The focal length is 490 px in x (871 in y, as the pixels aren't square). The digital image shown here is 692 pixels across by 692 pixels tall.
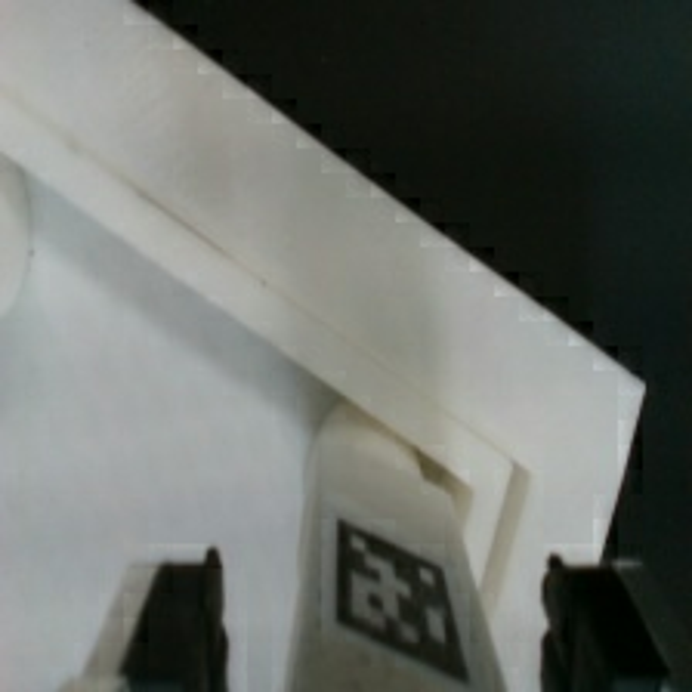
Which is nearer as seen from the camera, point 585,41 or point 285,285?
point 285,285

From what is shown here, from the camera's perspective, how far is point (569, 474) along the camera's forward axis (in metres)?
0.110

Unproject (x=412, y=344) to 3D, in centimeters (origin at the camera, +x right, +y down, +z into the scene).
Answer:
(1.4, 0.0, 10.8)

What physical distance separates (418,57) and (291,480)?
0.074 metres

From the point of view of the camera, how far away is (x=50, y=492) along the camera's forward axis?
0.461 feet

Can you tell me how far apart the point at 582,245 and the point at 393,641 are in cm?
9.2

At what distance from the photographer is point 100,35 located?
0.102 m

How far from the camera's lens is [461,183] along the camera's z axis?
0.433ft

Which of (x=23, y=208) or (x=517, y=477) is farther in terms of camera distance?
(x=23, y=208)

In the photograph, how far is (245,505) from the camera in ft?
0.460

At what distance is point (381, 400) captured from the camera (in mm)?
109

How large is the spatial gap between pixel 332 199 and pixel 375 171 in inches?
1.19

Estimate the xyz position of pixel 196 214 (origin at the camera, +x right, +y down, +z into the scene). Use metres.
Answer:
(-0.034, -0.015, 0.106)

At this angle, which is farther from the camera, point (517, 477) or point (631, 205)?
point (631, 205)

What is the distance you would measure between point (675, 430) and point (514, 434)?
63mm

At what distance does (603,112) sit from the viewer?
0.130 metres

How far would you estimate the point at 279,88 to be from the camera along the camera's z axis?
0.130m

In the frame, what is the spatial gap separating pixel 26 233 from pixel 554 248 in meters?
0.143

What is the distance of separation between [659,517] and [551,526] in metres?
0.053

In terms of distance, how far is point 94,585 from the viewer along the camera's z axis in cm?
14.3

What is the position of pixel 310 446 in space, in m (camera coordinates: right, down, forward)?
(-0.012, 0.017, 0.138)
